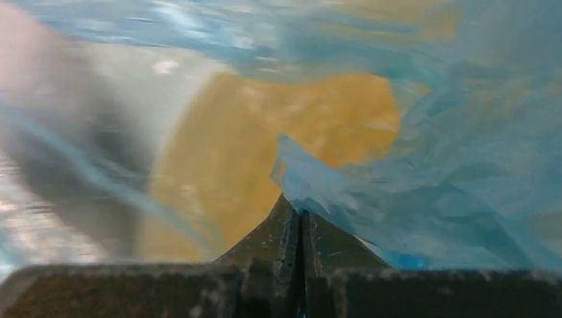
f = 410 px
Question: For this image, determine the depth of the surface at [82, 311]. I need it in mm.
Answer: around 34 millimetres

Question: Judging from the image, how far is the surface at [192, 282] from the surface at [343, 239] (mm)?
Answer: around 62 millimetres

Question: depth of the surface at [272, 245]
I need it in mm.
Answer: around 89 millimetres

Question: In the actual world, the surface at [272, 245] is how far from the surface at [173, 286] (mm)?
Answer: around 56 millimetres

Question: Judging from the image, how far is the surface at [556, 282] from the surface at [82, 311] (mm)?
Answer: around 39 millimetres

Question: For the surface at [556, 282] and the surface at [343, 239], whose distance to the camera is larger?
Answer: the surface at [343, 239]

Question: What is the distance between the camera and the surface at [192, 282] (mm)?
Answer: around 35 millimetres

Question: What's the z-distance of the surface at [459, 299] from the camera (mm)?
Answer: around 32 millimetres

